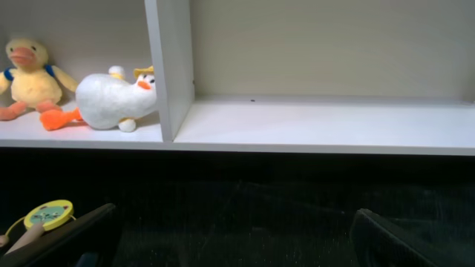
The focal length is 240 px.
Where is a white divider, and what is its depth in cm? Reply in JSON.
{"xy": [167, 11], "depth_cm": 29.6}
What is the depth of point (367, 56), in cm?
43.7
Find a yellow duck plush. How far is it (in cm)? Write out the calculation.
Pixel: (37, 93)
Edges: (38, 43), (38, 111)
Span in the image = 111 − 43 = 68 px
Real span ≈ 11.3 cm
Distance = focal length × real span ÷ span in the image = 240 × 11.3 ÷ 68 = 39.9 cm
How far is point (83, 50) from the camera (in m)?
0.428
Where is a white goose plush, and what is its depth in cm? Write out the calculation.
Pixel: (114, 102)
Edges: (97, 128), (99, 74)
Span in the image = √((99 − 97)² + (128 − 74)²) = 54 px
Real span ≈ 7.3 cm
Distance = focal length × real span ÷ span in the image = 240 × 7.3 ÷ 54 = 32.4 cm
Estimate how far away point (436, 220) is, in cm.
31.8
